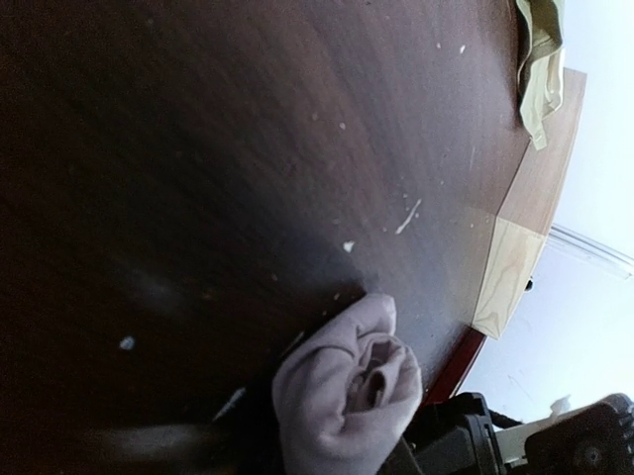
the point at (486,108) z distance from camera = 14.0 centimetres
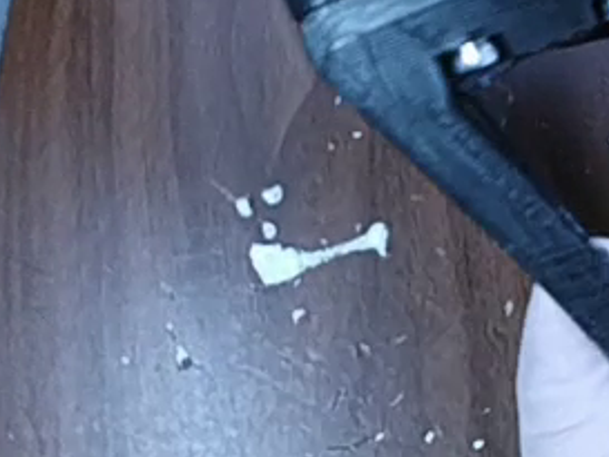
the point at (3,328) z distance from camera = 18.3 centimetres
